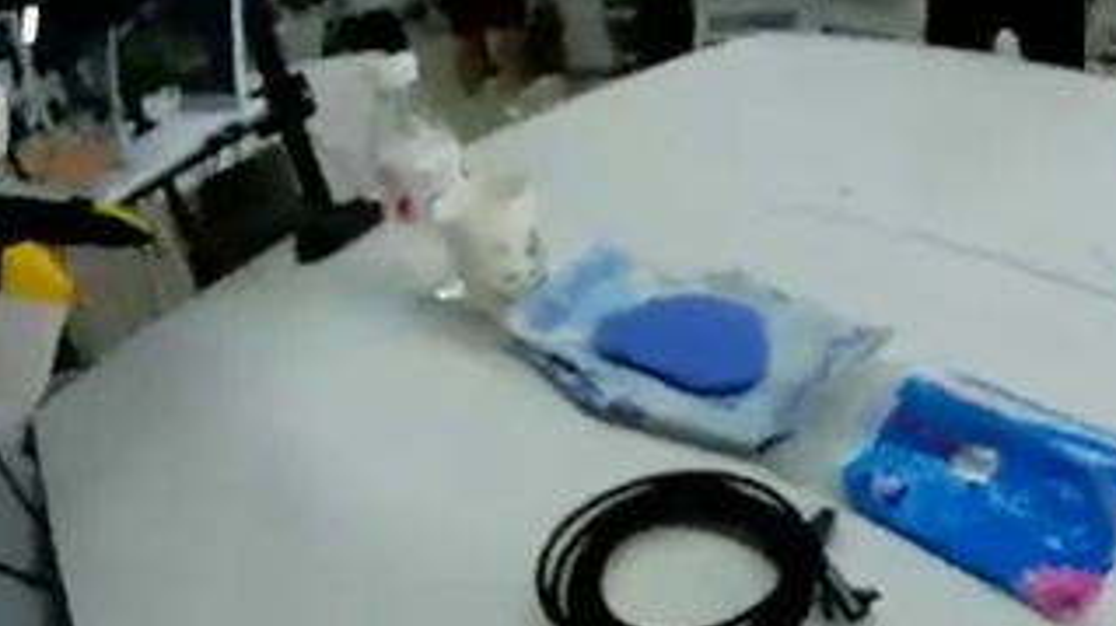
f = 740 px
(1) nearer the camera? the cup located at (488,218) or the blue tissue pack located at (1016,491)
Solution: the blue tissue pack
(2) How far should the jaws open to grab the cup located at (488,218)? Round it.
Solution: ~2 in
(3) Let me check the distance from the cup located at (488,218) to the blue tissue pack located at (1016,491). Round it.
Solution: ~13 in
